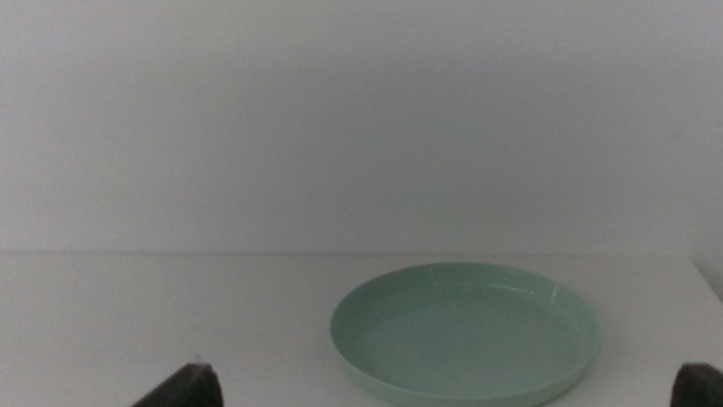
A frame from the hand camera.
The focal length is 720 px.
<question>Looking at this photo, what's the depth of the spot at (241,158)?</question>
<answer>Around 64.1 cm.</answer>
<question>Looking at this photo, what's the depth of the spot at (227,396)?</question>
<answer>Around 45.8 cm.</answer>
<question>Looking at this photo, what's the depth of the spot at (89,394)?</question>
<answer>Around 46.4 cm.</answer>
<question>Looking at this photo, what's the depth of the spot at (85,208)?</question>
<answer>Around 66.8 cm.</answer>
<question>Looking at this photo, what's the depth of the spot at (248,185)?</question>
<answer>Around 64.8 cm.</answer>
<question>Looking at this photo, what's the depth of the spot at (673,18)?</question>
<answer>Around 57.1 cm.</answer>
